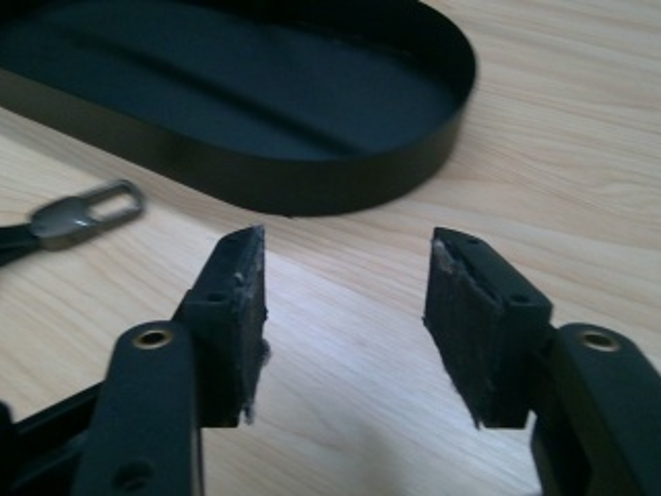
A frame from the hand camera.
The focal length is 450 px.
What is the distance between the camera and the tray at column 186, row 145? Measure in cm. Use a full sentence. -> The camera is separated from the tray at column 186, row 145 by 17.2 cm.
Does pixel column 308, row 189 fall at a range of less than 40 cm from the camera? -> Yes.
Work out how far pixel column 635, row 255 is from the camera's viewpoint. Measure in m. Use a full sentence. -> The distance between the lens and pixel column 635, row 255 is 0.176 m.
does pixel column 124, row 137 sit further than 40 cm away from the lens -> No.
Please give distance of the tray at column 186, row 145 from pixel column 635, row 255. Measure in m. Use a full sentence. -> Between the tray at column 186, row 145 and pixel column 635, row 255, the distance is 0.178 m.
